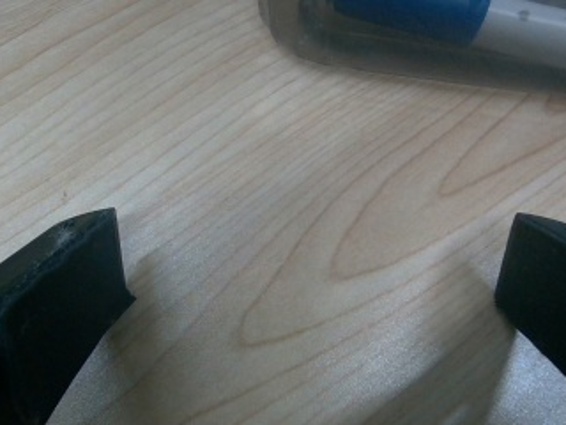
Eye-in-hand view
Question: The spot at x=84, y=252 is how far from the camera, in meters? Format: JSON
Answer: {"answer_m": 0.070}

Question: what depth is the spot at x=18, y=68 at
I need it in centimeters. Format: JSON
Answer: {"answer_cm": 12.7}

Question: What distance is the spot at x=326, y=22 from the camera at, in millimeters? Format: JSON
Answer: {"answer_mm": 123}

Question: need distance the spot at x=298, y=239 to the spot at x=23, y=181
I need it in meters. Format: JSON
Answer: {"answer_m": 0.081}

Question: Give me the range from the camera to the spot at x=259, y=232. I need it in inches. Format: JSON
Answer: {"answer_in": 4.1}

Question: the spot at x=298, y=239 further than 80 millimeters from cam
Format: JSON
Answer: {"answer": true}

